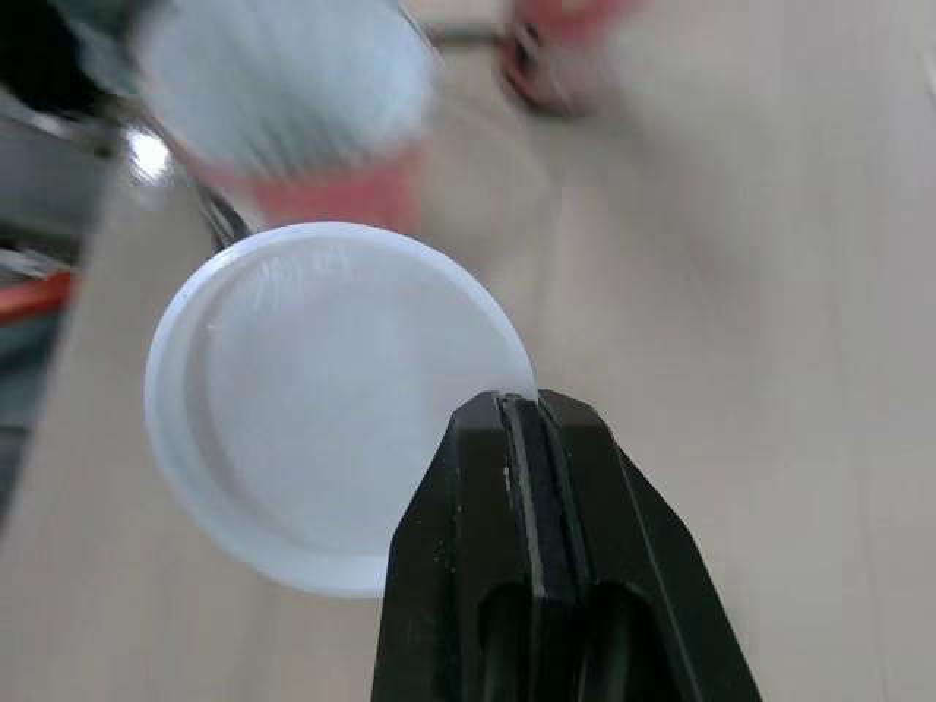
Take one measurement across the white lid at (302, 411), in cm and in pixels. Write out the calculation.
True size ≈ 6.6 cm
Endpoints: (209, 530), (431, 249)
Apparent size = √((431 - 209)² + (530 - 249)²) = 358 px
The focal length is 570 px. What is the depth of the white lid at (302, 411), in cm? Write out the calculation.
Distance from the camera = focal length × true size / apparent size = 570 × 6.6 / 358 = 10.5 cm
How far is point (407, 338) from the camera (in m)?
0.111
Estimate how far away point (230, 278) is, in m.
0.105
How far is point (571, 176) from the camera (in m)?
0.280
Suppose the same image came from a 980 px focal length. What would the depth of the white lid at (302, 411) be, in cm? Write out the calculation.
Distance from the camera = focal length × true size / apparent size = 980 × 6.6 / 358 = 18.1 cm
